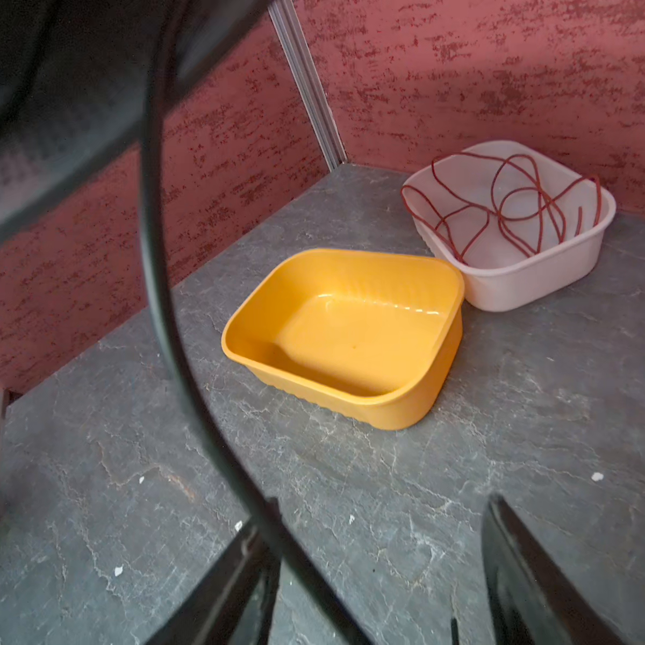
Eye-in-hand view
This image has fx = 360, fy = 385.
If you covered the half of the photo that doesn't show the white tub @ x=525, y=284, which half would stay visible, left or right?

right

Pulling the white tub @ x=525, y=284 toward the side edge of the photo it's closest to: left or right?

right

